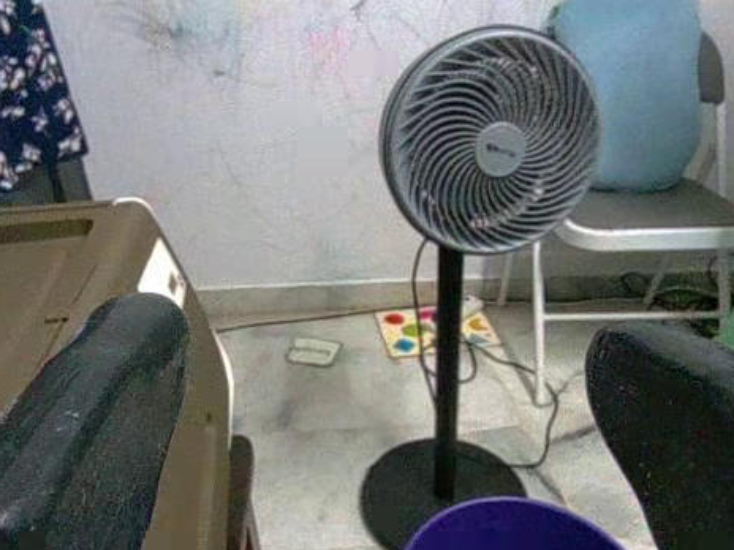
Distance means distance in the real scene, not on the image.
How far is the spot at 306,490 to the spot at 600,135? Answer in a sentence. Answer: Taking depth into account, the spot at 306,490 and the spot at 600,135 are 77.7 cm apart.
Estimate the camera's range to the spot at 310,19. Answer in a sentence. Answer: The estimated depth of the spot at 310,19 from the camera is 140.4 cm.
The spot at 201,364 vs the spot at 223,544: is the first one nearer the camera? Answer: no
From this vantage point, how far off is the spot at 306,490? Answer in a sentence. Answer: The picture puts the spot at 306,490 at a depth of 115.6 cm.
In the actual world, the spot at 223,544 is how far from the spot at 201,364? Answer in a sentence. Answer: The distance separating the spot at 223,544 and the spot at 201,364 is roughly 14.5 cm.
